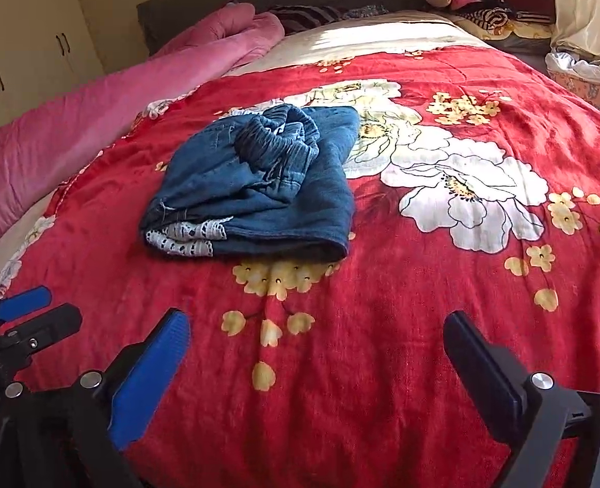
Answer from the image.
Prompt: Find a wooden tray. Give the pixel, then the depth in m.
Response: There isn't a wooden tray in this view.

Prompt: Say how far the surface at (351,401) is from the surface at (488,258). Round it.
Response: 0.12 meters

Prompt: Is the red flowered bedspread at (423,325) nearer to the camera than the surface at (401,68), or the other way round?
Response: The red flowered bedspread at (423,325) is the nearer one.

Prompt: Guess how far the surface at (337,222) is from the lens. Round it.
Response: 0.21 meters.

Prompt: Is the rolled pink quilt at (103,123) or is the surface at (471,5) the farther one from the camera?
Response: The surface at (471,5) is deeper.

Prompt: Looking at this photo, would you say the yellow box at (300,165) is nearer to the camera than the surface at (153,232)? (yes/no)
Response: I can't find the yellow box in this picture.

